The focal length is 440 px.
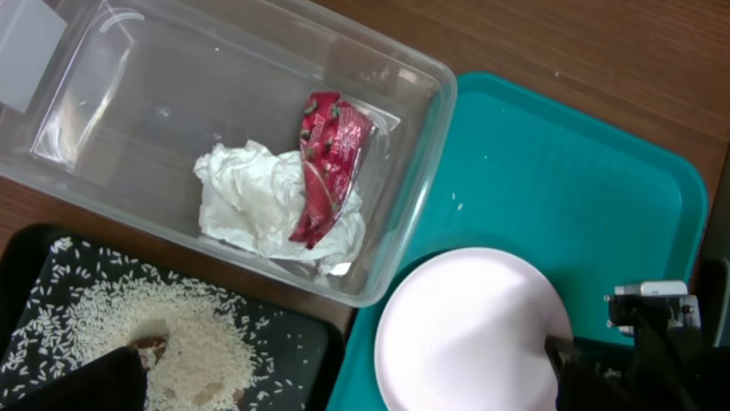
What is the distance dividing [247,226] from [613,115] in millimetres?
384

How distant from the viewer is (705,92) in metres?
0.48

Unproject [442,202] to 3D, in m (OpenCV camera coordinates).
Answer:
(0.072, -0.003, 0.412)

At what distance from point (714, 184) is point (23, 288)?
67.1 cm

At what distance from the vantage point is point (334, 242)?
0.36m

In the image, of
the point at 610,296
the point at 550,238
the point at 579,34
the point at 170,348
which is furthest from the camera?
the point at 579,34

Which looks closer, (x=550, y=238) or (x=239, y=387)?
(x=239, y=387)

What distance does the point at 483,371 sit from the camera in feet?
1.31

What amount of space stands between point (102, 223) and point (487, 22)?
408 mm

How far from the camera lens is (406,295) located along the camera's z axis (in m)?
0.39

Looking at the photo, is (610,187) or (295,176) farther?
(610,187)

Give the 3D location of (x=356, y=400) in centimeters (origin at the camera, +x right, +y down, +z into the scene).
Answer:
(-0.7, 17.5, 38.1)

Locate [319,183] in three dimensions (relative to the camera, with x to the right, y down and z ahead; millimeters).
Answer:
(-36, -17, 344)

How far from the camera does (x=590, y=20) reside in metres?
0.46

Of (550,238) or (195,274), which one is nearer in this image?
(195,274)

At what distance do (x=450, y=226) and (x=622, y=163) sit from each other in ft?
0.64

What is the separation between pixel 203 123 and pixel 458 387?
0.33m

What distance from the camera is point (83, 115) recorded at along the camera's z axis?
0.36 meters

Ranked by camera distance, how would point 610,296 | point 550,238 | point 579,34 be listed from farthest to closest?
point 579,34 → point 550,238 → point 610,296

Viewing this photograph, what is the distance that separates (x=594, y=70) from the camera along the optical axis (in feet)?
1.50

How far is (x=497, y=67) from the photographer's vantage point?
438 mm

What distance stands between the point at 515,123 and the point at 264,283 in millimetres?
284

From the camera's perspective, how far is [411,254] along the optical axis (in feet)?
1.32
